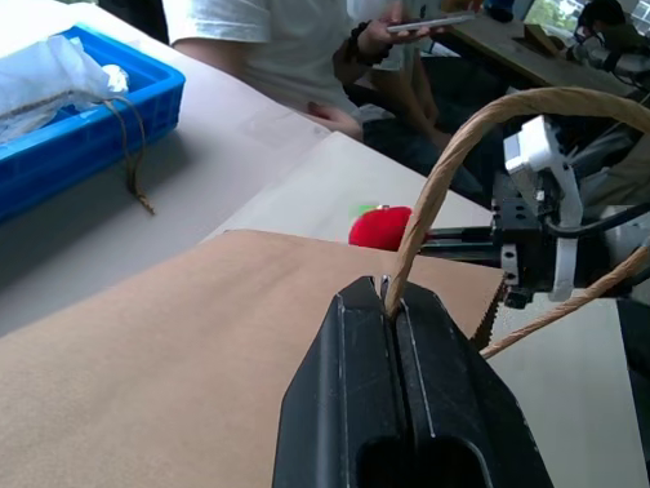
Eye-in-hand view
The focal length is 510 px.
Prompt: What distance is the point at (173, 465) from the camera at?
a. 0.120 meters
b. 0.186 meters
c. 0.288 meters
d. 0.077 meters
Response: a

Prompt: Does the gap between the lens and the point at (239, 331) exceed 0.3 meters?
a. Yes
b. No
Response: b

Prompt: Say which is nearer to the lens: the point at (53, 378) or the point at (210, 84).
a. the point at (53, 378)
b. the point at (210, 84)
Response: a

Prompt: From the camera's point of view, is the point at (164, 311) or the point at (317, 36) farther away?
a. the point at (317, 36)
b. the point at (164, 311)
Response: a

Prompt: How far away from the viewer does the point at (208, 204) sit?
a. 0.317 meters
b. 0.221 meters
c. 0.455 meters
Response: c

